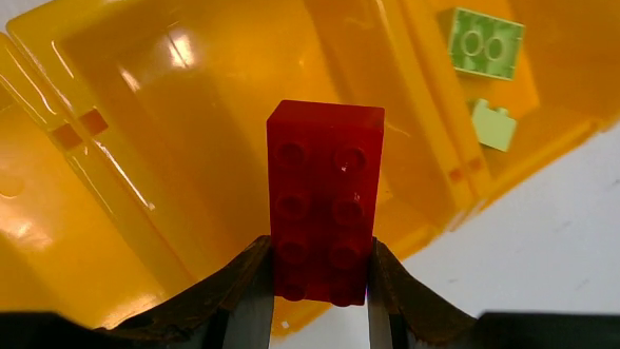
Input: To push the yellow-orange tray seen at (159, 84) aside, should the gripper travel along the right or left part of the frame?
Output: Left
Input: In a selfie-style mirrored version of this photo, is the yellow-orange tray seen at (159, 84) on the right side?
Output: Yes
